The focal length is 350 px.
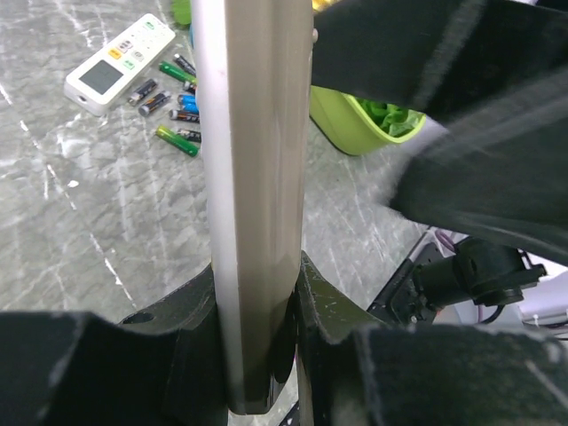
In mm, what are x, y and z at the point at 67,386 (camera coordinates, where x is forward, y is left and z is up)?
(33, 21, -16)

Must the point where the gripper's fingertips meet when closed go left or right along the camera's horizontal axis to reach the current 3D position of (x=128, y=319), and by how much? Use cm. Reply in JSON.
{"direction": "left", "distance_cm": 2.8}

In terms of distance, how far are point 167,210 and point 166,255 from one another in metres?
0.04

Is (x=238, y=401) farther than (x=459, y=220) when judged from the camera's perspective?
Yes

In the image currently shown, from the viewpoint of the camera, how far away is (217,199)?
70 millimetres

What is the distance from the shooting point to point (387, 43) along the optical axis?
0.13 metres

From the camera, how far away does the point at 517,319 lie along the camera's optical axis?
67.1cm

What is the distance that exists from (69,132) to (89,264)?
114mm

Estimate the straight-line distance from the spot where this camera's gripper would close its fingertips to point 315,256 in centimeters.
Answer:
25.8

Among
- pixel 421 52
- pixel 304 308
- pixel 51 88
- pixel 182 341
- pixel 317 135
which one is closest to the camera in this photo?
pixel 182 341

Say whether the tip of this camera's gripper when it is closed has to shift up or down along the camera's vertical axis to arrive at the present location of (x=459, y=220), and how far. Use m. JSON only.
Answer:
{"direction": "up", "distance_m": 0.017}

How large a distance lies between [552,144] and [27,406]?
0.08 meters

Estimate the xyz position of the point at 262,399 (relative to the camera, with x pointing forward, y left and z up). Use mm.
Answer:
(97, 6, -52)

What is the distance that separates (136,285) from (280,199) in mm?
228

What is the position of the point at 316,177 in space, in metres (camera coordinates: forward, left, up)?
(0.468, -0.045, 0.050)

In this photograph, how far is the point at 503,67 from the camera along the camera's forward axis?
127 mm

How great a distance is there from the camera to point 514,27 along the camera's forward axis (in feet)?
0.41

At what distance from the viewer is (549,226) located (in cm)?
7.1

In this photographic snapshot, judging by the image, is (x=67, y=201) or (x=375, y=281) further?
(x=375, y=281)

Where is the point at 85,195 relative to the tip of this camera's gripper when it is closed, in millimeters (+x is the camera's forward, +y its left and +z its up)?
(121, 149, 33)

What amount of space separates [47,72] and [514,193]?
356 millimetres

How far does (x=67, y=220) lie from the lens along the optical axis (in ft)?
0.83

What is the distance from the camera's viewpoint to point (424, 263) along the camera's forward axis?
1.737 ft

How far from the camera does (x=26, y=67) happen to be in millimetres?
284

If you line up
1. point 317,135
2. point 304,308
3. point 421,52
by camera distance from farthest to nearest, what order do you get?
point 317,135 → point 421,52 → point 304,308

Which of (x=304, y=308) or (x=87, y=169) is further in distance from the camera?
(x=87, y=169)

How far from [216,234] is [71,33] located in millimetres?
358
